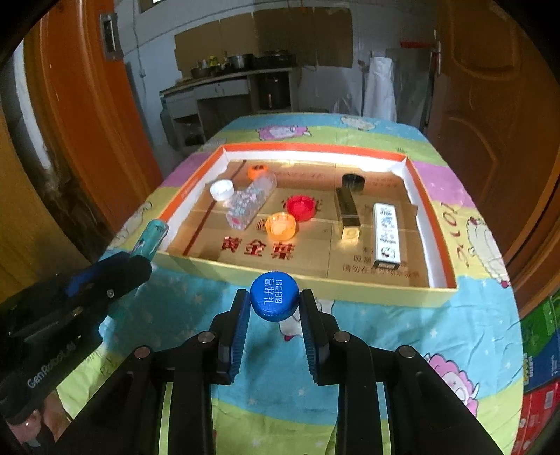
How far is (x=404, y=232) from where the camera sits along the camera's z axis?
20.6 centimetres

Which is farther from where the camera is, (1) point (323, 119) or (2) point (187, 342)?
(1) point (323, 119)

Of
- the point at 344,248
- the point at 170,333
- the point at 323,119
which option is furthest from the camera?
the point at 323,119

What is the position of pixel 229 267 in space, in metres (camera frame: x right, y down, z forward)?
(-0.036, 0.022, 0.166)

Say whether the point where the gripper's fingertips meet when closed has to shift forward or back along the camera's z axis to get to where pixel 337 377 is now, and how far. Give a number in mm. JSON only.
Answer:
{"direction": "back", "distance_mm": 62}

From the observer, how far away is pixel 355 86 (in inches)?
61.41

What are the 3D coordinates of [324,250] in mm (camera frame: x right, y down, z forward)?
(47, 10, 205)

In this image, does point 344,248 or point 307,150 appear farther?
point 307,150

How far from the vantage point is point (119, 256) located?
128 mm

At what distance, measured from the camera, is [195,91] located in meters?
1.42

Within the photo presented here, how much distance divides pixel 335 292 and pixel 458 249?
0.17 metres

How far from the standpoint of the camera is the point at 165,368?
6.3 centimetres

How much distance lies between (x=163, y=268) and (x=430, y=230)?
0.953 feet

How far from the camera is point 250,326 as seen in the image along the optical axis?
162mm

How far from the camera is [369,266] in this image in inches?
7.38

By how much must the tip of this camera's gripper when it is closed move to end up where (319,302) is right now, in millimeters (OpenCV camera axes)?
(35, 15, 42)

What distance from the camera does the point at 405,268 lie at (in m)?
0.18

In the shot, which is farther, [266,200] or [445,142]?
[445,142]

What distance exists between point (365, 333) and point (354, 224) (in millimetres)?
102

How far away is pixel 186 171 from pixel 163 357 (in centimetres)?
34.8

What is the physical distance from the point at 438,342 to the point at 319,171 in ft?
0.86

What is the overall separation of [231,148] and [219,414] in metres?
0.36

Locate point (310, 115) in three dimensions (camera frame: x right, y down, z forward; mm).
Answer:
(94, -341, 519)

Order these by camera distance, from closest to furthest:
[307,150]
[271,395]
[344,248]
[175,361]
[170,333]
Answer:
1. [175,361]
2. [271,395]
3. [170,333]
4. [344,248]
5. [307,150]

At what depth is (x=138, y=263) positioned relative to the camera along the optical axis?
12.0cm

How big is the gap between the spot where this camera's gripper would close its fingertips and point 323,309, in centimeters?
5.7

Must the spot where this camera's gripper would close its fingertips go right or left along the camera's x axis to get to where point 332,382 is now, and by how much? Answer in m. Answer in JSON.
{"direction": "right", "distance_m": 0.021}
